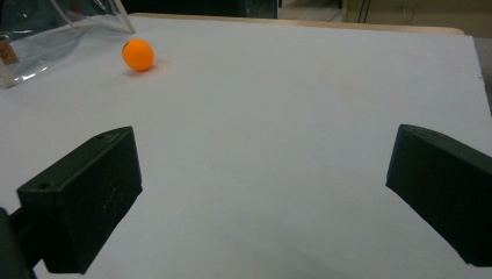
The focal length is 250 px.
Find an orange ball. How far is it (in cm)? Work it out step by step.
Pixel: (137, 52)
Endpoints: (128, 65), (149, 44)
Span in the image = sqrt((149 - 128)**2 + (65 - 44)**2) = 30 px
Actual span ~ 4.0 cm
Distance = focal length * actual span / span in the image = 250 * 4.0 / 30 = 33.3 cm
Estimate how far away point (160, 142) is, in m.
0.222
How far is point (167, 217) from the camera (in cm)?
16.1
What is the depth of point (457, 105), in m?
0.215
